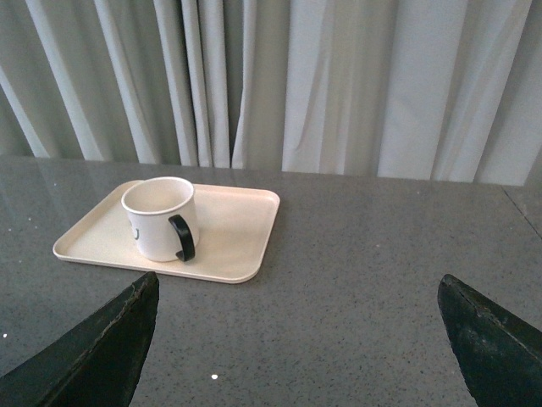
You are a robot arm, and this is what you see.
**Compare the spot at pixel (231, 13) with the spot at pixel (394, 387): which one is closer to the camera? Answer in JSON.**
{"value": "spot at pixel (394, 387)"}

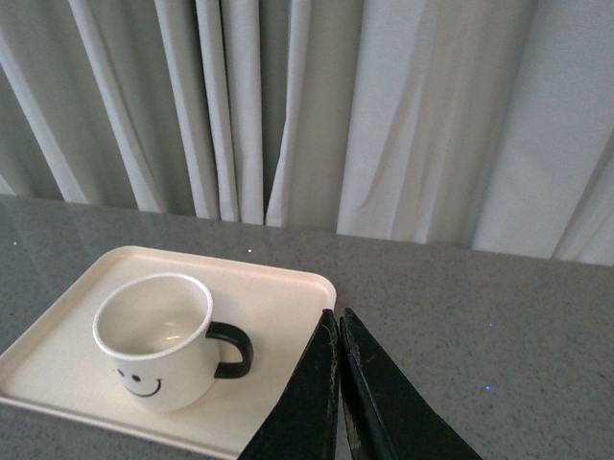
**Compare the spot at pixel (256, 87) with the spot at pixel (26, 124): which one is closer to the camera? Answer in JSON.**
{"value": "spot at pixel (256, 87)"}

